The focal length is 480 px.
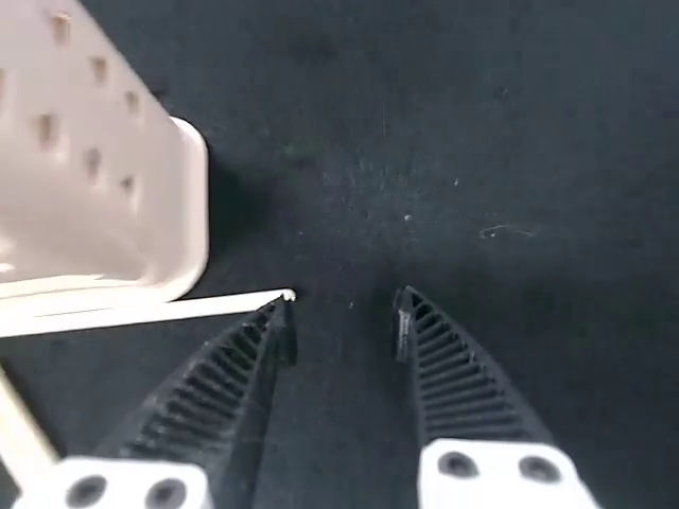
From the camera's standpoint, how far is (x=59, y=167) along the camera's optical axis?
10.5cm

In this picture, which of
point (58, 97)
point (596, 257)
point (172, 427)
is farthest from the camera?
point (596, 257)

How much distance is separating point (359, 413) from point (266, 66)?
13.1cm

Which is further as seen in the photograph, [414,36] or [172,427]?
[414,36]

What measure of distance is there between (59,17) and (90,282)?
0.10 meters

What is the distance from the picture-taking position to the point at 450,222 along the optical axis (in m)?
0.16

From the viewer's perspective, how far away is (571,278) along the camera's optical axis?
15.1 cm

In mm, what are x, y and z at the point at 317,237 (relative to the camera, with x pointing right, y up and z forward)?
(-5, 4, 167)

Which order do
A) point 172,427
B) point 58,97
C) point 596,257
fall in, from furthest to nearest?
point 596,257 > point 58,97 > point 172,427

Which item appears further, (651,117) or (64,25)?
(651,117)

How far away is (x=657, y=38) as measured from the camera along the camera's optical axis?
0.17 meters

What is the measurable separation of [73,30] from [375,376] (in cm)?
12.4

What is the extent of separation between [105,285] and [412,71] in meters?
0.13

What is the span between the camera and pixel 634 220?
0.15 m

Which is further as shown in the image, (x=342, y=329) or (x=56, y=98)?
(x=342, y=329)

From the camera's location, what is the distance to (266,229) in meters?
0.17

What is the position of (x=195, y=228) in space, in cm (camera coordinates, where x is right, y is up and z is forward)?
(-4.9, 0.7, 17.1)

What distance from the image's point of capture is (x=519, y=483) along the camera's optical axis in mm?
72

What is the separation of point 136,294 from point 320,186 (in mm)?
75

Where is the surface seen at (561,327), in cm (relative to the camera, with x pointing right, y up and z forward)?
(7.0, -2.4, 14.8)

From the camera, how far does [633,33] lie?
0.17 meters

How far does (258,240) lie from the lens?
0.17m

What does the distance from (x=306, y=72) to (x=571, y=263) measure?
0.12 meters
